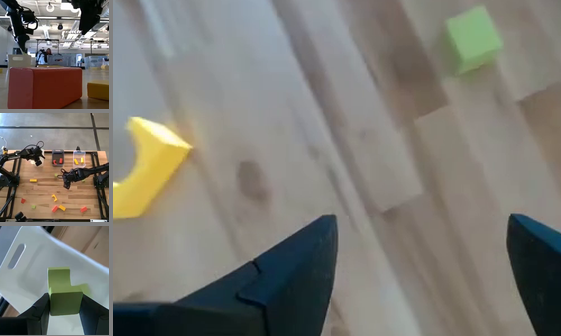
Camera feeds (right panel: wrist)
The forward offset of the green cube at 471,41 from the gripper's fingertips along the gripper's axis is 159 mm.
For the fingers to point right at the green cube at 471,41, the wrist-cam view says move up.
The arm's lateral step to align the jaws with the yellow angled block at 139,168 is 171 mm left.
